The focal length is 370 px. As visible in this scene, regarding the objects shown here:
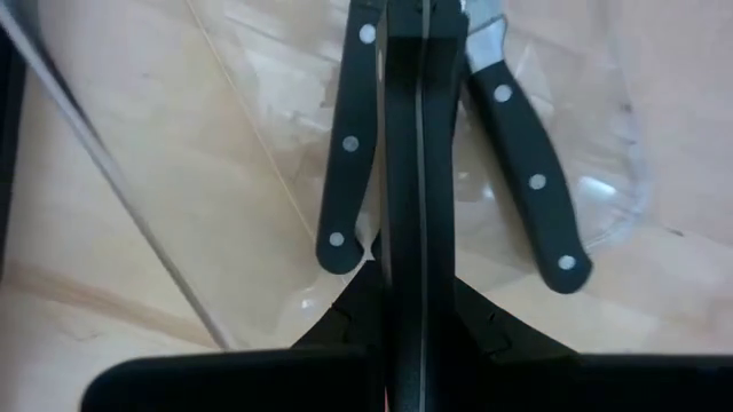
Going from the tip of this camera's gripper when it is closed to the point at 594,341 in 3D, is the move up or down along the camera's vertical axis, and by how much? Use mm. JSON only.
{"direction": "down", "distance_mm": 51}

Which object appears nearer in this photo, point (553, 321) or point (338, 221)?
point (338, 221)

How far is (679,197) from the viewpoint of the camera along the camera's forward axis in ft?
0.560

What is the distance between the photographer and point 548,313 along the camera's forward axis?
0.618ft

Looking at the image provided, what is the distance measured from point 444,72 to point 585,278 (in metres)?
0.126

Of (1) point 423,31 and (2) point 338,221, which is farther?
(2) point 338,221

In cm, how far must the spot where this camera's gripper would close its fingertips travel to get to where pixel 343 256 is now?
5.3

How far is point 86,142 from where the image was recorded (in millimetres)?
160

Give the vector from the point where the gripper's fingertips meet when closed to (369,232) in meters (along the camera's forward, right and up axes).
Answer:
(0.052, -0.010, 0.009)

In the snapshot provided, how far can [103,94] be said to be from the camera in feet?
0.503

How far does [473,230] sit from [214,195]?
119mm

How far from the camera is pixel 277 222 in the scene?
0.560 feet

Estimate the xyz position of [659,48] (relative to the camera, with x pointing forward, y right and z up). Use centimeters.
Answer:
(15.1, 11.9, 6.6)

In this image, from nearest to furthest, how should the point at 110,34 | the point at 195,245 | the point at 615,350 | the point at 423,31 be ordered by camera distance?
1. the point at 423,31
2. the point at 110,34
3. the point at 195,245
4. the point at 615,350

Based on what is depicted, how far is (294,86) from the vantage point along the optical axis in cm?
15.2

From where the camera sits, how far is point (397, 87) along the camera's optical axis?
0.071 metres

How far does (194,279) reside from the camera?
0.180 m

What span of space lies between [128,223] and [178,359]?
0.539 ft

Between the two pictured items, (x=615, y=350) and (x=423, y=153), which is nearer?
(x=423, y=153)

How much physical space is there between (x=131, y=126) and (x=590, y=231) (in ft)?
0.696

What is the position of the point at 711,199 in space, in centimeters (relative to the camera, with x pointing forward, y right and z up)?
(17.1, 16.0, 0.5)

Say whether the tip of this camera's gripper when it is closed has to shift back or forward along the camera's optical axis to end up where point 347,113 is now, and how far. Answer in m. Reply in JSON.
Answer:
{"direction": "forward", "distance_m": 0.033}

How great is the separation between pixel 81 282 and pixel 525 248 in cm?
21.6

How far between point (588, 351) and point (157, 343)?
0.744 ft

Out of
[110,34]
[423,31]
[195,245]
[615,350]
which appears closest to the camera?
[423,31]

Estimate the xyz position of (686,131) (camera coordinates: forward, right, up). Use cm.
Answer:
(16.2, 14.0, 3.5)

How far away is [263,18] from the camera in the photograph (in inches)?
5.71
